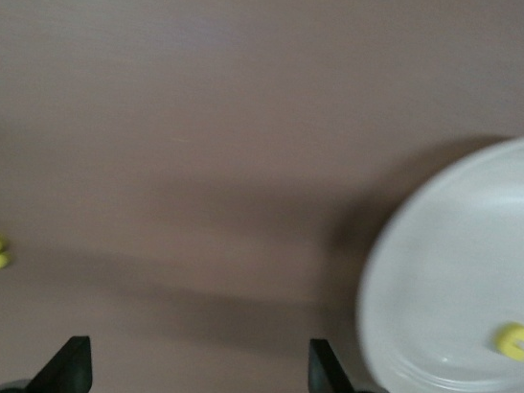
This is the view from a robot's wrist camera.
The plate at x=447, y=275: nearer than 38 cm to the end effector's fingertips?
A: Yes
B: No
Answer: A
